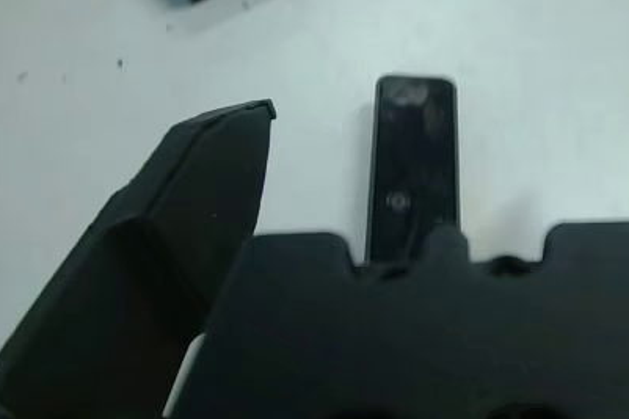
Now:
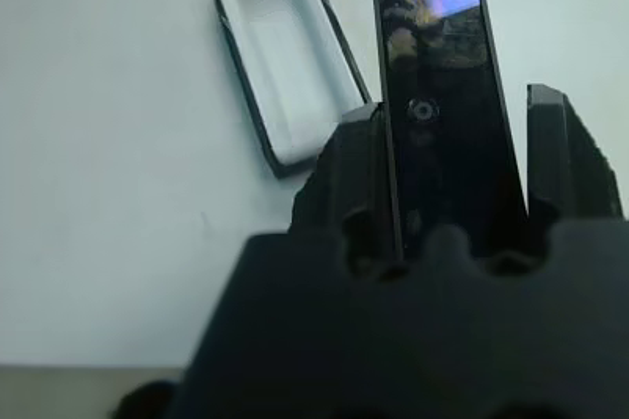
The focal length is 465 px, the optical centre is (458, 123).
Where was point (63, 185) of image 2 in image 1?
out of view
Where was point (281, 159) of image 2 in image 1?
out of view
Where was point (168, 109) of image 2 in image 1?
out of view
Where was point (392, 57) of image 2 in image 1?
moved
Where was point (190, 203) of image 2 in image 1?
[91, 40]
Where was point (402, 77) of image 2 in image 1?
moved
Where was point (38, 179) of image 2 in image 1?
out of view
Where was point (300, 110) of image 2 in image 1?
out of view
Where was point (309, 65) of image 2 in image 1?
out of view
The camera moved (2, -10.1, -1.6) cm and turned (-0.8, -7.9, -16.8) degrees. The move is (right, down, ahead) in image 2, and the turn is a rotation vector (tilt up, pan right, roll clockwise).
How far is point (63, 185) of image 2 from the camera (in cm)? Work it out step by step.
In image 1: out of view, so can't triangulate
Depth by eye ≈ 19.8 cm
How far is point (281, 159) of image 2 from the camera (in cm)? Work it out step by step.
In image 1: out of view, so can't triangulate
Depth by eye ≈ 19.4 cm
